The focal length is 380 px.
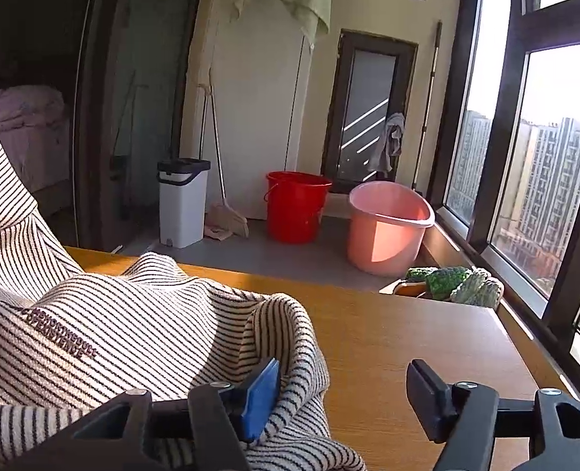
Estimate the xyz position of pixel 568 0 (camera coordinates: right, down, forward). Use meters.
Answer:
(0.841, -0.808, 0.813)

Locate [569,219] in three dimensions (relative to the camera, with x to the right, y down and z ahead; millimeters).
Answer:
(814, -69, 911)

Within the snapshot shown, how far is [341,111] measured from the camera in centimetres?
206.5

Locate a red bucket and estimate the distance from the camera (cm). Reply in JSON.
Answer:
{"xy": [297, 205], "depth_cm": 187.6}

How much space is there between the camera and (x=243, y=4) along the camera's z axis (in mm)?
1747

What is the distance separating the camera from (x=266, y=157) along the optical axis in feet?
6.881

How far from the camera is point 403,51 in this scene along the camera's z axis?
1909mm

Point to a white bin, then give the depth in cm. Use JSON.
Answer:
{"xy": [181, 201], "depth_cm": 167.8}

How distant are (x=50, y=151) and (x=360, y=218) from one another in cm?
163.0

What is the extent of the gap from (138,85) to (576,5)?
6.475 feet

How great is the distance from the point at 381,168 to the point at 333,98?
0.479 m

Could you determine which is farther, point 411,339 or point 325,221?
point 325,221

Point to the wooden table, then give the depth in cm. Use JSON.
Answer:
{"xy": [415, 339], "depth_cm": 26.8}

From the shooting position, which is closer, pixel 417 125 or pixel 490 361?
pixel 490 361

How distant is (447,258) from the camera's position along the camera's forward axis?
157.2 cm

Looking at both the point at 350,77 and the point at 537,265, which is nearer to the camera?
the point at 537,265

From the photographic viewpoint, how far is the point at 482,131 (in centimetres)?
162.6

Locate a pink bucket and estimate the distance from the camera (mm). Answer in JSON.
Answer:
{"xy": [386, 230], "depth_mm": 1589}

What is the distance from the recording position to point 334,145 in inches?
83.82

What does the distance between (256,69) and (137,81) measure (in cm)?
64.6

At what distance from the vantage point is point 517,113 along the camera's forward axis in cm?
126.5
